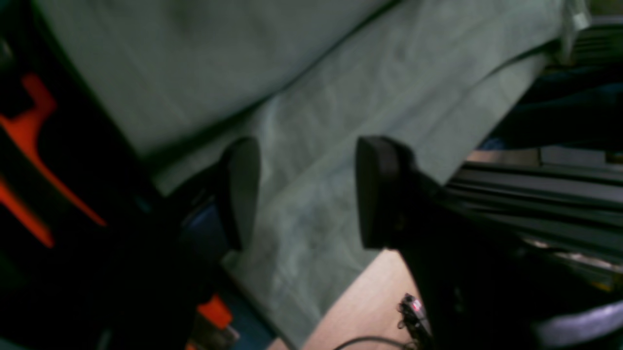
How far from the camera would you say point [494, 194] is, in inches? Answer: 11.7
What depth does the camera see point [44, 186] at, in inches? Answer: 3.5
Measure how much further back point [579, 20] is relative to point [371, 82]. Report lengths in inches. Answer: 7.3
Give the 3D distance separating point [371, 82] and point [44, 186]. Report lengths in inches. Answer: 6.7
how far away is point [417, 30] from the camera in this shot
Report lengths in inches. Answer: 7.7
I need to know: is point [301, 232] nearer the camera than point [176, 164] is? Answer yes or no. Answer: No
